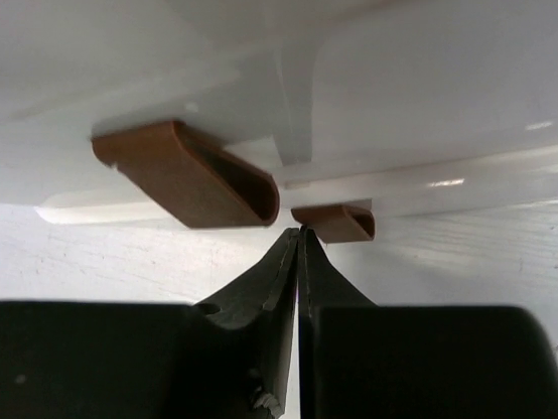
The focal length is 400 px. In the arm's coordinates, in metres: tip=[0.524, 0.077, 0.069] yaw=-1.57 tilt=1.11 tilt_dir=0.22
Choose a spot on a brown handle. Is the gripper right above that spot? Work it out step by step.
Brown handle: pixel (335, 222)
Spot straight below the gripper: (298, 239)
Gap right in the picture ≈ 0.014 m
Gap up in the picture ≈ 0.006 m
Picture right, in the arm's axes = (cos(yaw), sin(yaw)) = (cos(-1.57), sin(-1.57)) = (0.001, -1.000)
Picture up, in the arm's axes = (-sin(yaw), cos(yaw)) = (1.000, 0.001)
Move = gap right × picture right + gap up × picture up = 0.014 × (0.001, -1.000) + 0.006 × (1.000, 0.001) = (0.006, -0.014) m
New position = tip + move = (0.524, 0.077) + (0.006, -0.014) = (0.530, 0.063) m
Distance to move = √(0.006² + (-0.014)²) = 0.015 m
Lined up (within 0.02 m)? 0.015 < 0.02, so yes
